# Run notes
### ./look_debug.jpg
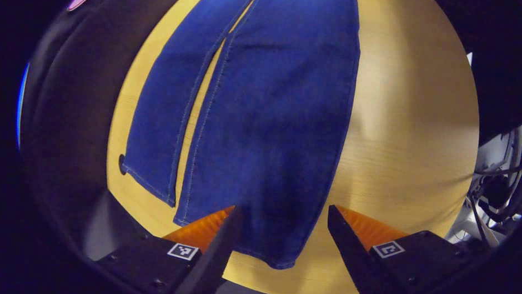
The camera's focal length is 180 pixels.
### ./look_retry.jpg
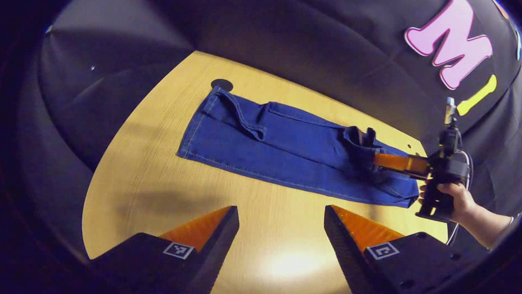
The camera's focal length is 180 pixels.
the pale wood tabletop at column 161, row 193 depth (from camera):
263 mm
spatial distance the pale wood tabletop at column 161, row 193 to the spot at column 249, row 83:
349 mm
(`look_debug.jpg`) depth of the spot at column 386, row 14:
119 mm
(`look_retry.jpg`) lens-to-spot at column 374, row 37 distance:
251 mm
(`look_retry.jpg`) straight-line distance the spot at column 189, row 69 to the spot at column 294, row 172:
381 mm
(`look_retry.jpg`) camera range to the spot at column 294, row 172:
351 mm
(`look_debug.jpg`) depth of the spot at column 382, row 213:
131 mm
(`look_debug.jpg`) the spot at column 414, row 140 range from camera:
122 mm
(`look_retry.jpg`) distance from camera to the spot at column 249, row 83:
426 mm
